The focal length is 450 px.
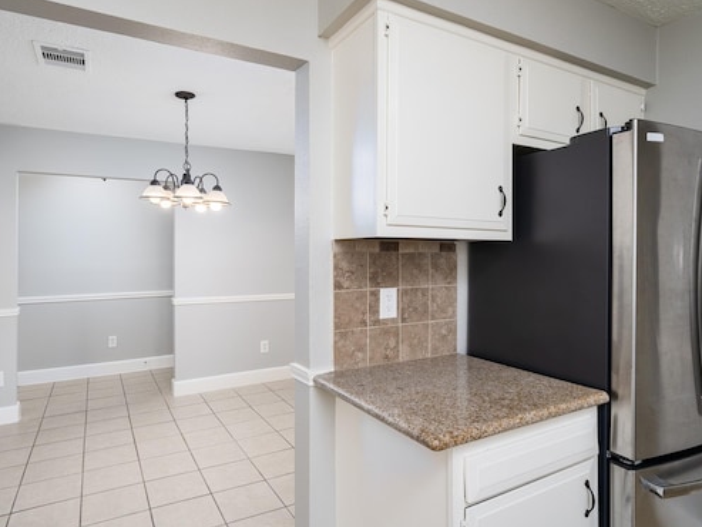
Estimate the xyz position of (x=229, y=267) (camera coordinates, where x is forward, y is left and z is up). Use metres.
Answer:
(4.70, 1.29, -0.03)

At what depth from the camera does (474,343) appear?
2.12 m

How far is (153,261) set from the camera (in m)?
5.35

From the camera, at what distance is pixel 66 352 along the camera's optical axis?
489 centimetres

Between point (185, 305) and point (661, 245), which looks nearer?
point (661, 245)

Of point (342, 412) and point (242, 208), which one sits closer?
point (342, 412)

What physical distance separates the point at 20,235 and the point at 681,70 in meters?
5.78

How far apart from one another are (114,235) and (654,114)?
5.18 m

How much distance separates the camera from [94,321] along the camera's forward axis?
504 cm

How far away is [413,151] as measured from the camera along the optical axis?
157 cm

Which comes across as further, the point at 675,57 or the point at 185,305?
the point at 185,305

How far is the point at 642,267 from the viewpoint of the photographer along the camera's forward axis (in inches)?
59.5

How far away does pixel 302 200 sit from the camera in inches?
70.2

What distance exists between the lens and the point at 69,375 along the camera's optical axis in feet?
16.1

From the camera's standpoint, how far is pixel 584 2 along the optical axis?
2003 mm

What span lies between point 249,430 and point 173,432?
60cm

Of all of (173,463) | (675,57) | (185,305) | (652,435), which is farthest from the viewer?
(185,305)

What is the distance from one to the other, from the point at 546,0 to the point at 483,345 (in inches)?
59.6

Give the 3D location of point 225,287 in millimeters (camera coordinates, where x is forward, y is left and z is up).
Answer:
(4679, 1330, -245)

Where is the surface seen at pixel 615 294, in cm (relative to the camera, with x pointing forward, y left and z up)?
(154, -90, -10)

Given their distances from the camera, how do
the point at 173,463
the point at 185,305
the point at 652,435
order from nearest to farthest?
the point at 652,435, the point at 173,463, the point at 185,305

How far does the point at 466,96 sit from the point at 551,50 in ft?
1.81

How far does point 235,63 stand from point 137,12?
1.15 metres
